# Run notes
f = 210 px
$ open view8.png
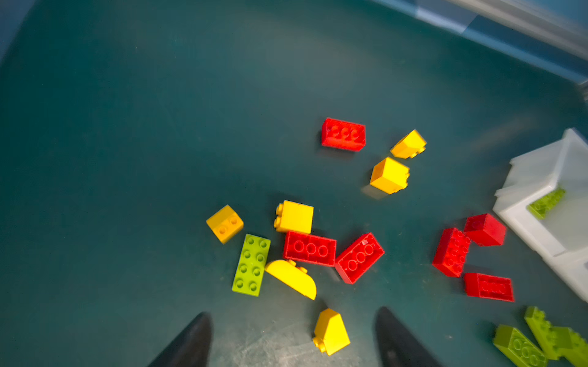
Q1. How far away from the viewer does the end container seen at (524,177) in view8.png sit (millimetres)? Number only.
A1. 351

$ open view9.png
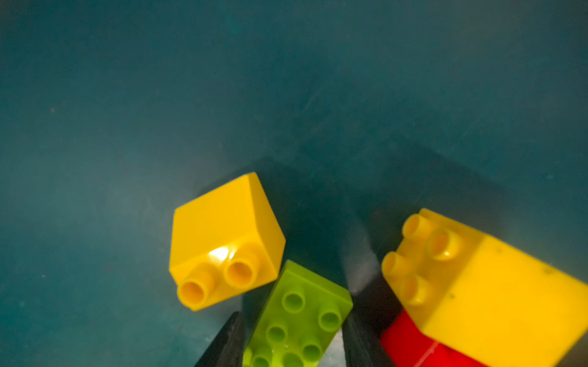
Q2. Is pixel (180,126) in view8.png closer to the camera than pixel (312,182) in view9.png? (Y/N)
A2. N

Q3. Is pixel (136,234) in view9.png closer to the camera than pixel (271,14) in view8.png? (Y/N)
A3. Y

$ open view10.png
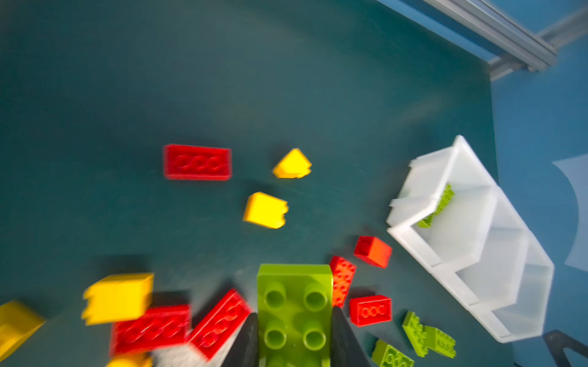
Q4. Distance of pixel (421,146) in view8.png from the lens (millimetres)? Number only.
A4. 322

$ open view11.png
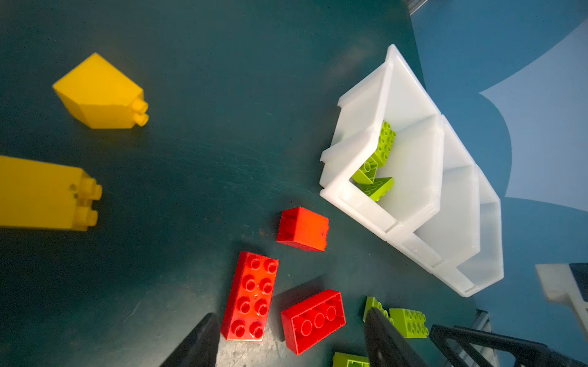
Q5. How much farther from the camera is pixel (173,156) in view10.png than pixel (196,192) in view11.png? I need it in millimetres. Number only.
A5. 52

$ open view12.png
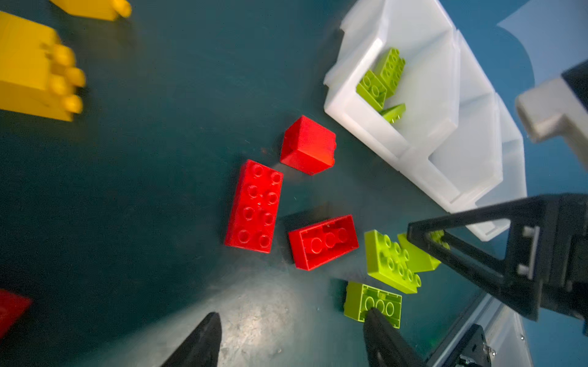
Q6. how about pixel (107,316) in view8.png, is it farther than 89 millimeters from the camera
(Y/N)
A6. Y

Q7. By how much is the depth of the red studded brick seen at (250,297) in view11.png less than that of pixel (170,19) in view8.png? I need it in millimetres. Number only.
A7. 142

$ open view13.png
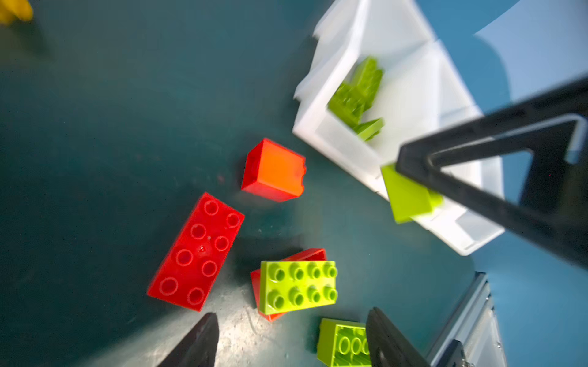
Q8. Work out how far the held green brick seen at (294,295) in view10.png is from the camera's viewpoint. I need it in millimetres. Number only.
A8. 84

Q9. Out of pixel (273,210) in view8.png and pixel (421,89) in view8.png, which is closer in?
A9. pixel (273,210) in view8.png

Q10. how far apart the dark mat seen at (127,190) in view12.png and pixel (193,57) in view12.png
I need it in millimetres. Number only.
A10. 111

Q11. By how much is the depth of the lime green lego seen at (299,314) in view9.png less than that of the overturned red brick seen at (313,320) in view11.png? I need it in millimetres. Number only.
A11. 113

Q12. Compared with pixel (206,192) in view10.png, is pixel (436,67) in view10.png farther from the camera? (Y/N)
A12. Y

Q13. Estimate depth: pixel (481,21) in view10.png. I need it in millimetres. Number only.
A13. 394

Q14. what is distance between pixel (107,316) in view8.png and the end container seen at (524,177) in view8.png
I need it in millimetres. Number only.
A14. 623

